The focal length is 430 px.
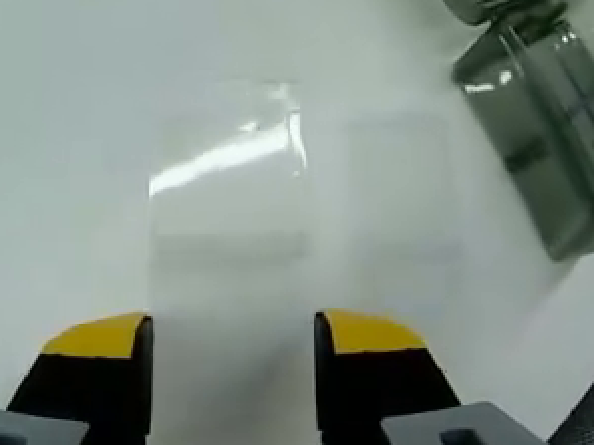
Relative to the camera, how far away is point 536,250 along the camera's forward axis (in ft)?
0.619

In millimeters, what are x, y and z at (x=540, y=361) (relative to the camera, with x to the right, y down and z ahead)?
(121, 75, 179)

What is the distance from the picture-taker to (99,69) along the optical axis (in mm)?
148

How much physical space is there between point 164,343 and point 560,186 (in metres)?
0.171

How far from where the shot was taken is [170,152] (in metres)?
0.150

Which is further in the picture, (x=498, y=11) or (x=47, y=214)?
(x=498, y=11)

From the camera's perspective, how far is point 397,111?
0.181 meters

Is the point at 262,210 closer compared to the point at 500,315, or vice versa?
the point at 262,210

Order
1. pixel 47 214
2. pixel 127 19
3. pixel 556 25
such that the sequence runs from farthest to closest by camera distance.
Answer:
pixel 556 25
pixel 127 19
pixel 47 214

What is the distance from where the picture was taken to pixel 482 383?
0.167 metres

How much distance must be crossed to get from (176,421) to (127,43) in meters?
0.148

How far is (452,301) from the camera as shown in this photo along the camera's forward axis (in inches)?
6.70

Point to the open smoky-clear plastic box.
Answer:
[572,109]

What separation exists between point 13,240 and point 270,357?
0.100 meters

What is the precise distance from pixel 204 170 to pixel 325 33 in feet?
0.283

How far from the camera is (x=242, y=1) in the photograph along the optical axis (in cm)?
17.1

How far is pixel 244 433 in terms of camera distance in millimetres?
139

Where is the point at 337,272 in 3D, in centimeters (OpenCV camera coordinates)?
(1.5, 1.9, 15.9)
